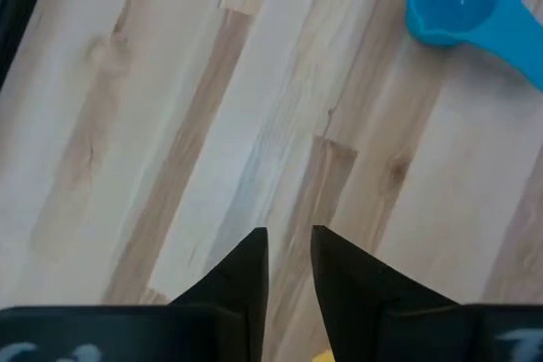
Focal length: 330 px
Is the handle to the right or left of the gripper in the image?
right

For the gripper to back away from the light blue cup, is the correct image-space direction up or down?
down

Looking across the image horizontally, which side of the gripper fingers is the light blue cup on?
right

